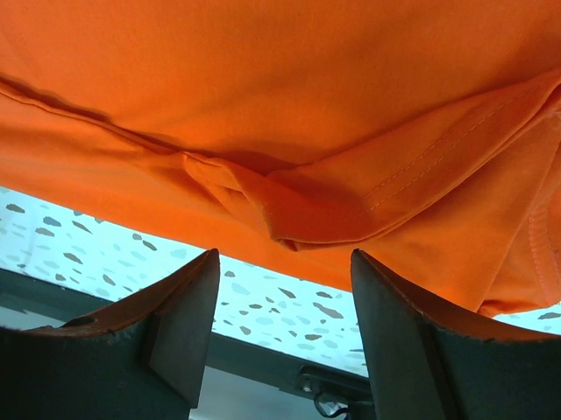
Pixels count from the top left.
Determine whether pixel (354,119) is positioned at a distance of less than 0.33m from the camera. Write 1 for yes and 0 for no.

1

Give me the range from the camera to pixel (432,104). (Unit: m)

0.139m

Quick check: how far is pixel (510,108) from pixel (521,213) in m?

0.047m

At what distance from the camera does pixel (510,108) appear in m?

0.122m

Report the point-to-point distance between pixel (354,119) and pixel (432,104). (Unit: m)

0.032m

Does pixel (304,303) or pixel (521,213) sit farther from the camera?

pixel (304,303)

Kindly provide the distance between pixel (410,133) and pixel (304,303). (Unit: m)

0.187m

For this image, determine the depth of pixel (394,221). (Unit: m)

0.162m

